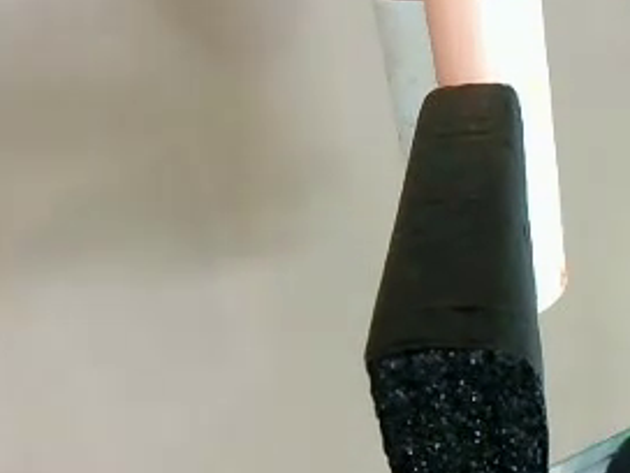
[request] Judging from the image, how far is the spot at pixel 251,374 from the spot at pixel 614,219 (m)? Leave out the unit.
[reply] 0.262
[request] Judging from the image, how far is the spot at pixel 269,355 from the spot at pixel 130,390 (m)? Leave out the unit.
[reply] 0.065
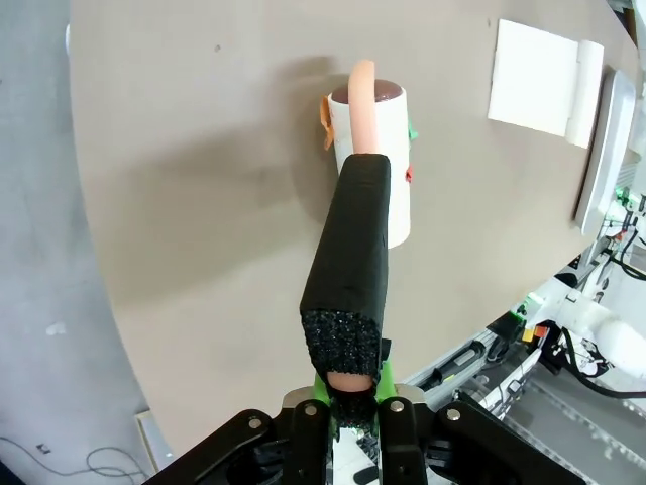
[request] Judging from the image, how far is the spot at pixel 97,319 from the spot at pixel 78,228 (m)? Leave out the unit.
[reply] 0.327
[request] Judging from the image, how far is the spot at pixel 277,386 from the spot at pixel 56,371 (m)? Leave out the unit.
[reply] 1.178
